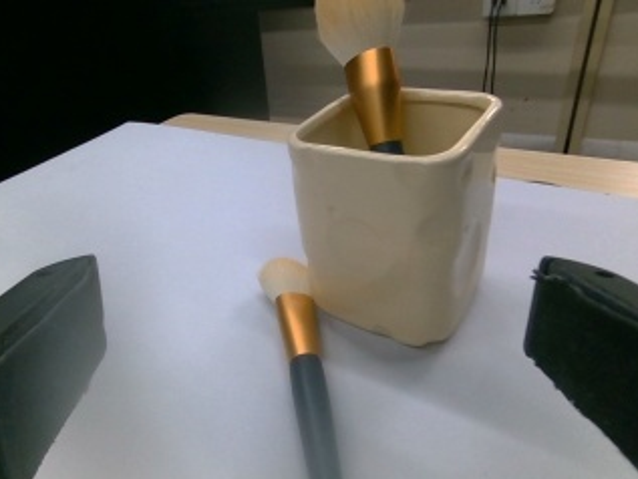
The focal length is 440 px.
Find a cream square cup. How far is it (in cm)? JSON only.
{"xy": [393, 210], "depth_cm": 18.0}
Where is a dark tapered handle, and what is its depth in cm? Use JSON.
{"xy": [306, 369], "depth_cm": 20.9}
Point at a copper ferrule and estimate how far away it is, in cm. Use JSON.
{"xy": [373, 67], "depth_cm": 21.5}
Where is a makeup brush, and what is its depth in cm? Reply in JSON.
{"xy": [284, 278], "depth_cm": 26.0}
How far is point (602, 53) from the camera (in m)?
1.127
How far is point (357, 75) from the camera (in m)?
0.220
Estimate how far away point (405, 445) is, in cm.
18.6
